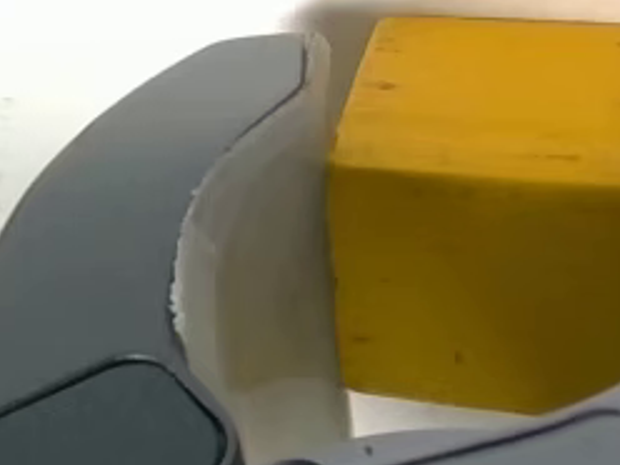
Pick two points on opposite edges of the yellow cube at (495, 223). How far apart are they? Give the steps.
Actual size ~ 5.4 cm
Opposite edges: (486, 409), (505, 19)
Apparent size = sqrt((505 - 486)**2 + (409 - 19)**2) = 390 px
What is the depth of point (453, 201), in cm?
11.3
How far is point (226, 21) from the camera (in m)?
0.155
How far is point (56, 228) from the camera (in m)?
0.089
